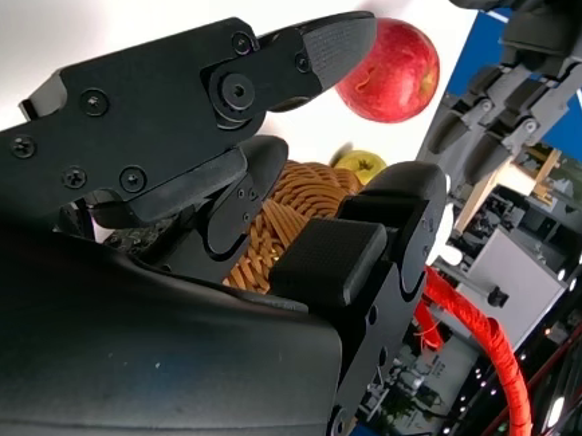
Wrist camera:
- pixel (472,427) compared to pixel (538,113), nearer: pixel (538,113)
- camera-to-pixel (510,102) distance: 353 mm
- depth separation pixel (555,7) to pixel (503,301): 1295 mm
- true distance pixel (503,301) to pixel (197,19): 1624 mm
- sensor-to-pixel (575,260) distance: 4572 mm
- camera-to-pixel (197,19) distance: 218 mm
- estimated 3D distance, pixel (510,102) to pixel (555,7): 73 mm
